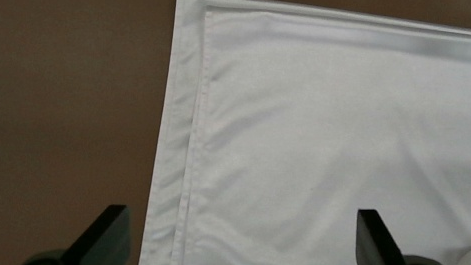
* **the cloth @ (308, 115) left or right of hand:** right
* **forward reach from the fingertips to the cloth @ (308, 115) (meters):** 0.362
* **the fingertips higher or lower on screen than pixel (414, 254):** higher
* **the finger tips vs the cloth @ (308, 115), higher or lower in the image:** lower
